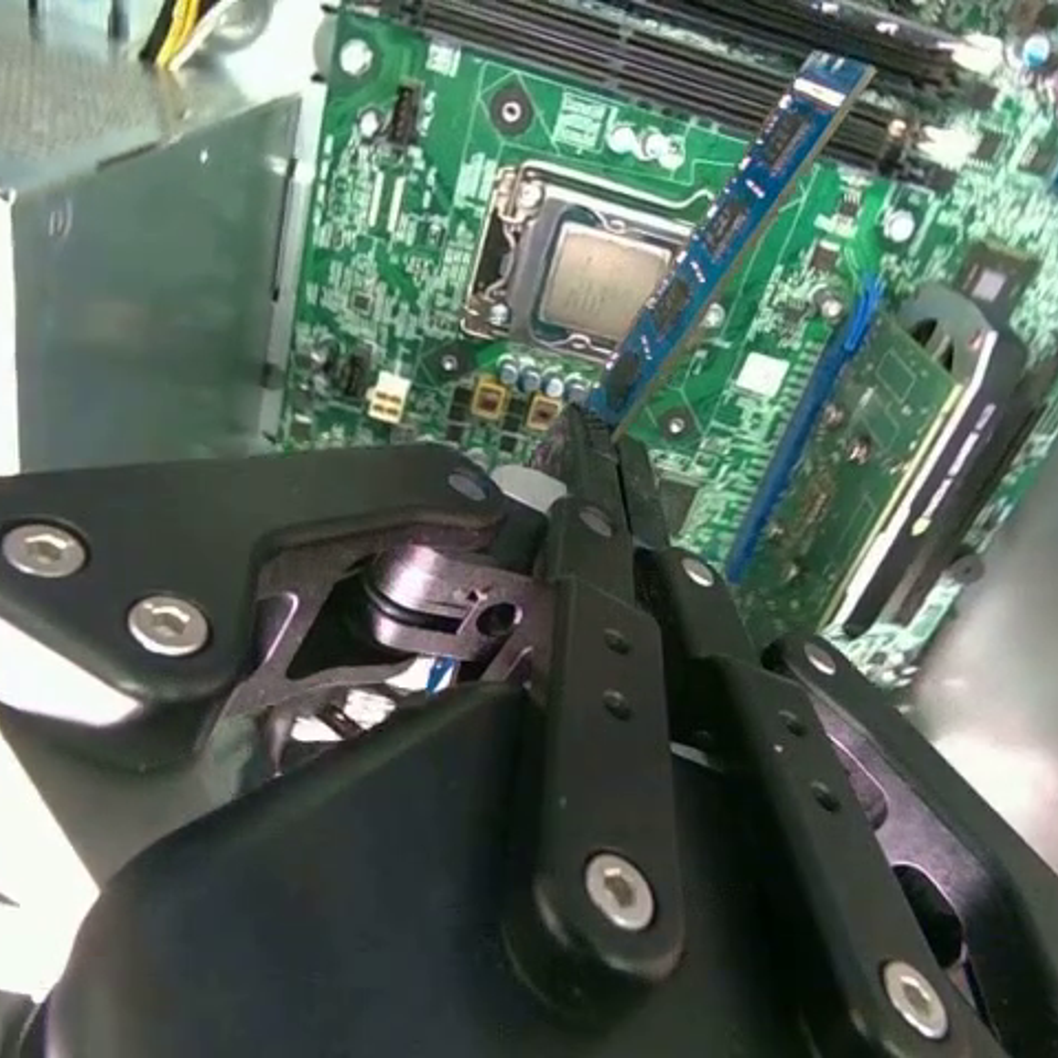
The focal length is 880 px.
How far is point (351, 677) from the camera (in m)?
0.110
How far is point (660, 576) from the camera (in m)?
0.132
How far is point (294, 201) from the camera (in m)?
0.257
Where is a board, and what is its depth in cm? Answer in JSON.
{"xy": [439, 131], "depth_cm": 23.9}
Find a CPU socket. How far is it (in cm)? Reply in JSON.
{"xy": [571, 258], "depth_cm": 25.1}
